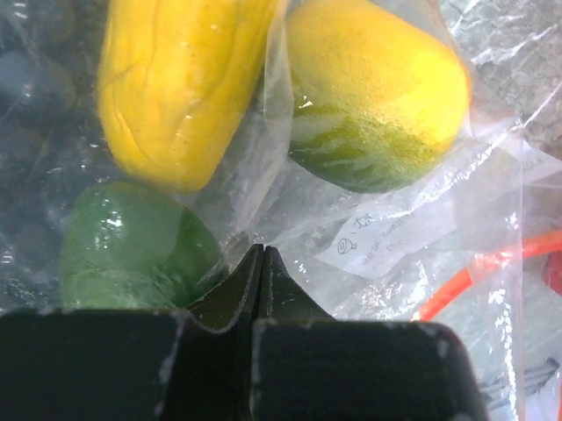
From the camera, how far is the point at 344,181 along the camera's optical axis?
0.392ft

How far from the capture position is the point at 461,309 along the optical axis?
33.6 centimetres

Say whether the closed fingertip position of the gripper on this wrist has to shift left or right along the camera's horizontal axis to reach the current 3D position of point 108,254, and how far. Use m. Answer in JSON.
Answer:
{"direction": "left", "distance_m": 0.046}

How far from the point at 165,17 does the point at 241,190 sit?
0.279 feet

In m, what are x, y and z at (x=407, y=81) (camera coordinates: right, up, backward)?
(0.036, 0.038, -0.098)

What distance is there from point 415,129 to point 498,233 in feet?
0.784

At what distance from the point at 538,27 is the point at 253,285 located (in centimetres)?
22.5

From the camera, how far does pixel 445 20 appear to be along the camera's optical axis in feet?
0.556

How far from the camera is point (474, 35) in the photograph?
18.1 cm

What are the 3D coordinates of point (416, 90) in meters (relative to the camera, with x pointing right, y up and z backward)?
(0.040, 0.035, -0.099)

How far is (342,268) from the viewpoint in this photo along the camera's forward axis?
0.232 meters

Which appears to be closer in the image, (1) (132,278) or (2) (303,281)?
(1) (132,278)

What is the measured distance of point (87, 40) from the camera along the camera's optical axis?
0.382 feet

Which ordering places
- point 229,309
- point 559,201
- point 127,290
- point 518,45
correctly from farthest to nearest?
1. point 559,201
2. point 518,45
3. point 127,290
4. point 229,309

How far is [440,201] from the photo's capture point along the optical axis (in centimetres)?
23.9

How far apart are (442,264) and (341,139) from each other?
0.218 meters

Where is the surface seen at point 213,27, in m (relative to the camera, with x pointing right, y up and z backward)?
(-0.018, 0.052, -0.096)

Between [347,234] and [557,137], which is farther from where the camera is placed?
[557,137]

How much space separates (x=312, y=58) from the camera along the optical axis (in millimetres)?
101

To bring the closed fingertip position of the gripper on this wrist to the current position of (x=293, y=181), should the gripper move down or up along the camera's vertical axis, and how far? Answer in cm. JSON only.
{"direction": "up", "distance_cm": 3.4}

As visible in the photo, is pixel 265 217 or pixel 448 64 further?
pixel 265 217

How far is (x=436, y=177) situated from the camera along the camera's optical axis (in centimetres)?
22.4

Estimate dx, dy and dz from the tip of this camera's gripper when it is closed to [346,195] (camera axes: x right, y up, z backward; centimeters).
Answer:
(4.5, 2.8, -5.2)

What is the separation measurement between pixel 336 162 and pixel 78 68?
0.096 m

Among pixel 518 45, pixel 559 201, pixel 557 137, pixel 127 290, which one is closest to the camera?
pixel 127 290

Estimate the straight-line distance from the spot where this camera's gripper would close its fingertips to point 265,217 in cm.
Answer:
4.1

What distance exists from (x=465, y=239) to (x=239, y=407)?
0.844 ft
